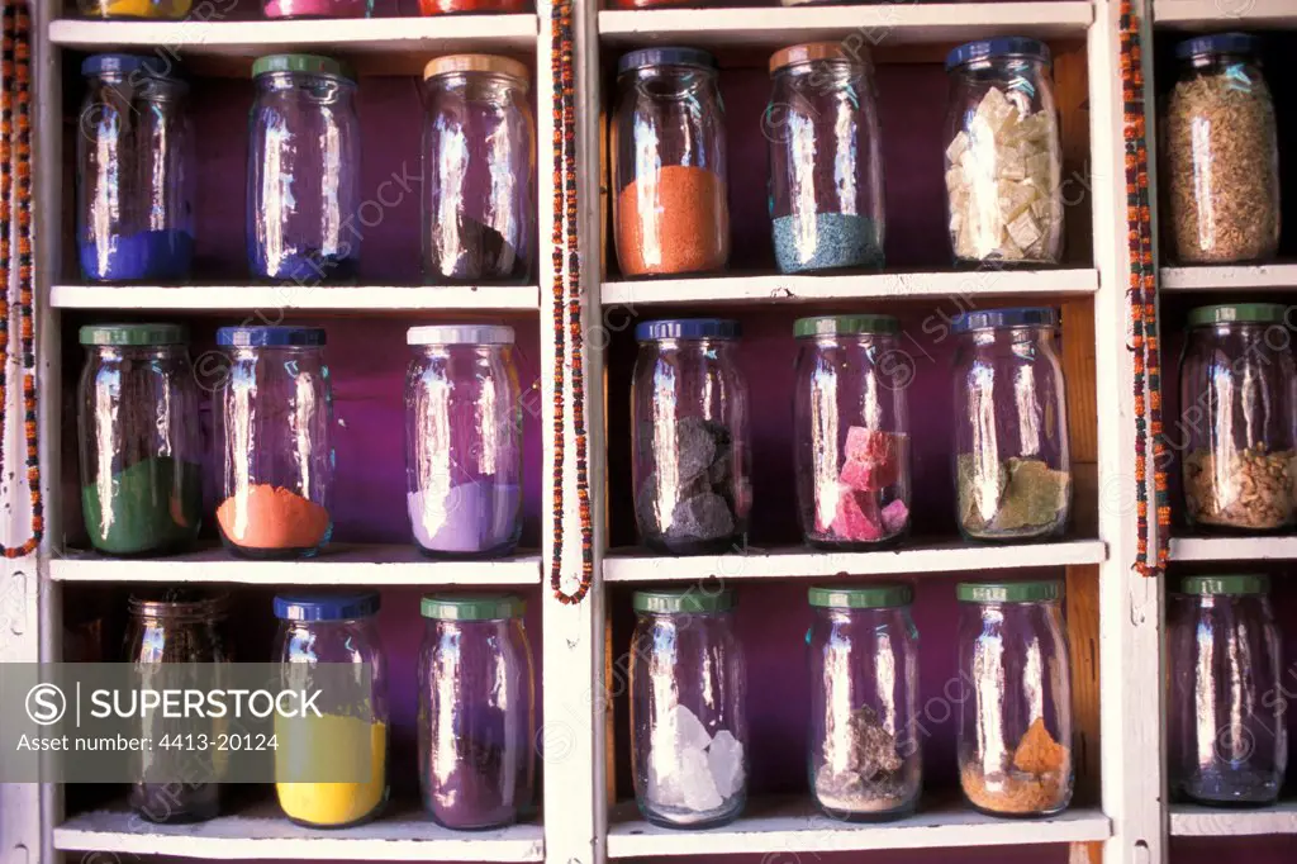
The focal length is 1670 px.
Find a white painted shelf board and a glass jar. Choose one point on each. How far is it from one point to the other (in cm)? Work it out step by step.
White painted shelf board: pixel (846, 838), depth ≈ 117.4 cm
Glass jar: pixel (476, 711), depth ≈ 121.0 cm
Gap in the image plane ≈ 27.6 cm
Depth gap = 121.0 − 117.4 = 3.6 cm
Distance = √(gap in the image plane² + depth gap²) = √(27.6² + 3.6²) = 27.8 cm
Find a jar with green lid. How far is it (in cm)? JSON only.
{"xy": [864, 702], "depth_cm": 121.4}
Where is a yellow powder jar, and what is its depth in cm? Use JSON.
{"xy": [340, 760], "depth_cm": 119.3}
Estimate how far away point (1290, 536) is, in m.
1.177
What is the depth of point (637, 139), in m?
1.231
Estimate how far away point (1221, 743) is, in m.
1.199
